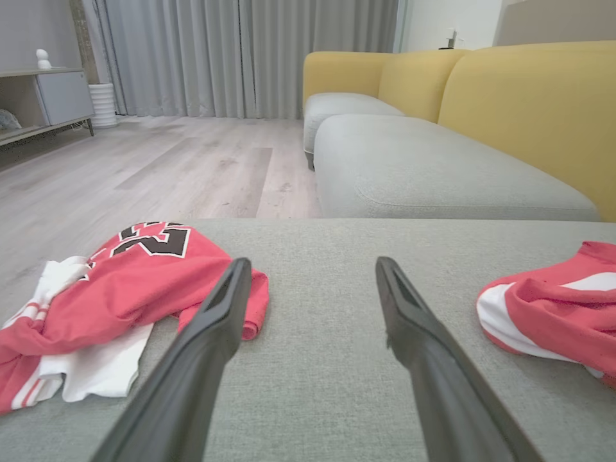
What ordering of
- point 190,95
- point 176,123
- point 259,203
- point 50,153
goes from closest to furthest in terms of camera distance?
1. point 259,203
2. point 50,153
3. point 176,123
4. point 190,95

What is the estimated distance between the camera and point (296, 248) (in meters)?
0.37

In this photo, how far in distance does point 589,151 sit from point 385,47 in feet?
10.36

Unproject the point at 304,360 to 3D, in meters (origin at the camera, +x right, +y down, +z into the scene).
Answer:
(-0.003, 0.096, 0.226)

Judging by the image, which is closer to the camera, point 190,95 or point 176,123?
point 176,123

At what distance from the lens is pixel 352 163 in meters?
0.83

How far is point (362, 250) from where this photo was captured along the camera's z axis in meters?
0.36

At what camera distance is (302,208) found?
1.39m

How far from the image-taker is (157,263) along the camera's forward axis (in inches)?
11.24

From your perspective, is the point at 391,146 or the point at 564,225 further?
the point at 391,146

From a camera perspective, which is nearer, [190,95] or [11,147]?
[11,147]

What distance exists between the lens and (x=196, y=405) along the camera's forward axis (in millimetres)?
63

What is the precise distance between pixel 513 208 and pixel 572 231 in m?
0.20

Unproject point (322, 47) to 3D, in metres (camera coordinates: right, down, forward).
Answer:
(0.153, -1.928, 3.333)

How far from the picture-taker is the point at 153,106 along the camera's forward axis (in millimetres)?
3498

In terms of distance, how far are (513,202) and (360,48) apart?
3313 millimetres

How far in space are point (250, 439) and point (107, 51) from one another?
416.1cm

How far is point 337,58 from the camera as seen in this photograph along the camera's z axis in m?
2.73

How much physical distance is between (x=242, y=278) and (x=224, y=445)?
142mm

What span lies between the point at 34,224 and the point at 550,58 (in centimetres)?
187.1

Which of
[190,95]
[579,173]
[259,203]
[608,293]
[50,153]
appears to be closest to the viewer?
[608,293]

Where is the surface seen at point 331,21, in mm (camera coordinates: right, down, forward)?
(240, -2142, 3231)

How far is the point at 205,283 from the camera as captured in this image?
0.27m
